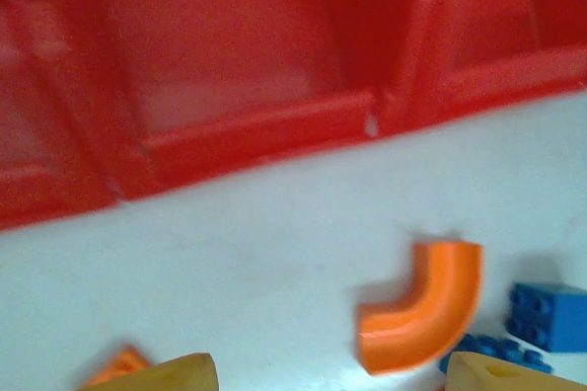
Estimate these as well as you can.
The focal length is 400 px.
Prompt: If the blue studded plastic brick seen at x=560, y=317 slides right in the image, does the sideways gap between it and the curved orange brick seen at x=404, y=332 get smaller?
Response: No

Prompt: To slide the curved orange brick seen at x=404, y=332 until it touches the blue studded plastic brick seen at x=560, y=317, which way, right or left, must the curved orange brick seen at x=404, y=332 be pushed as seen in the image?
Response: Right

